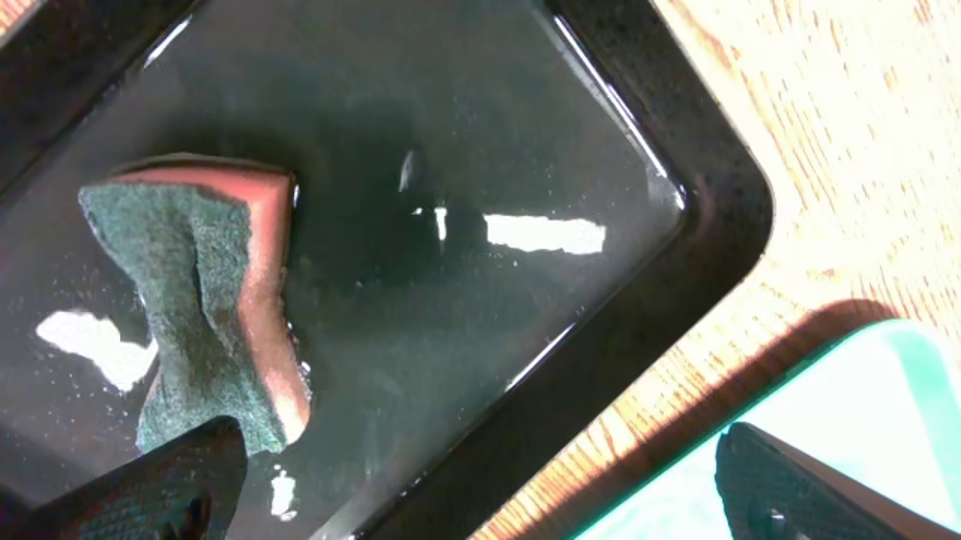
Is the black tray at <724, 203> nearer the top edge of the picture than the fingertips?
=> yes
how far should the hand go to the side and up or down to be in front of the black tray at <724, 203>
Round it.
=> right: 3 in, up: 1 in
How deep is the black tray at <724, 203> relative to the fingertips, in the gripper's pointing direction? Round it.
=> 4 in
